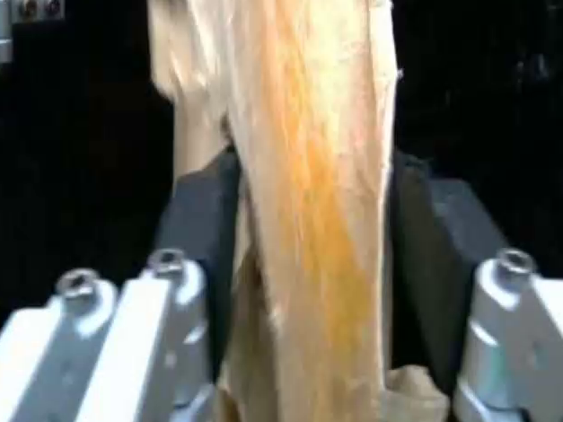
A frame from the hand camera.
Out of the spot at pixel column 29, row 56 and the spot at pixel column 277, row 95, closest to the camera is the spot at pixel column 277, row 95.
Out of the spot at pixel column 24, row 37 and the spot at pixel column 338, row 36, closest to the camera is the spot at pixel column 338, row 36.
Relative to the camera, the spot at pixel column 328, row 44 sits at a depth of 0.120 m.
